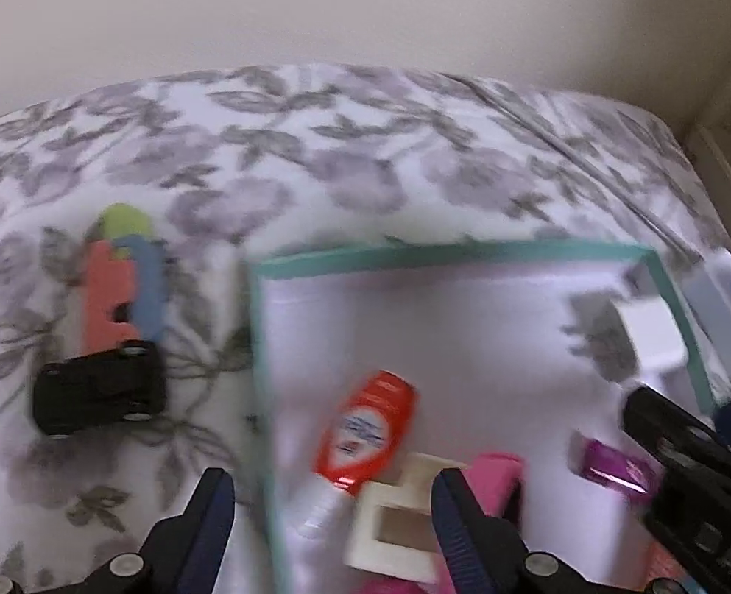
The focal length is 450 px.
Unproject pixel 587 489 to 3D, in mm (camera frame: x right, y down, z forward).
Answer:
(110, 89, 187)

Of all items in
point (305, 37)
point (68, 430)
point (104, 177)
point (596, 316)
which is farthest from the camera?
point (305, 37)

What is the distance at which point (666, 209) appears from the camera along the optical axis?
30.4 cm

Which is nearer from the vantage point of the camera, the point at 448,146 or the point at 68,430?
the point at 68,430

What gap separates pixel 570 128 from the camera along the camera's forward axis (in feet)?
1.099

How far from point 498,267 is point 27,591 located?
0.958 ft

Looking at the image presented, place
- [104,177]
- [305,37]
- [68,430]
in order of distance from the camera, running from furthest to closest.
[305,37], [104,177], [68,430]

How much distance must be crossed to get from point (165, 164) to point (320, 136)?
10.3 cm

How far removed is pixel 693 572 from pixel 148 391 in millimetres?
195

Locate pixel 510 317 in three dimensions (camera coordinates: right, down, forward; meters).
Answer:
(0.076, 0.009, 0.230)

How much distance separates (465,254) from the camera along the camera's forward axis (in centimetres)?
22.2

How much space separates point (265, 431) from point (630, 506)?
0.184 m

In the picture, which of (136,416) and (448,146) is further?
(448,146)

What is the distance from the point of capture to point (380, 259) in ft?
0.703

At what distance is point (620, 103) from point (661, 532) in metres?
0.424

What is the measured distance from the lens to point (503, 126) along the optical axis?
1.046 ft

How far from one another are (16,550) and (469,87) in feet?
1.418

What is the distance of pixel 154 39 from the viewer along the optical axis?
308mm

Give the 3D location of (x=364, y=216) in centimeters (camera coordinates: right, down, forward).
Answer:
(0.0, -4.6, 25.7)

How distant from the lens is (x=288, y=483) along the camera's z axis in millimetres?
177

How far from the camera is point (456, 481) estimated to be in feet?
0.336

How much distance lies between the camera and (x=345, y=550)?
16.6cm

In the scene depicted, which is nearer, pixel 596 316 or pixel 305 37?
pixel 596 316
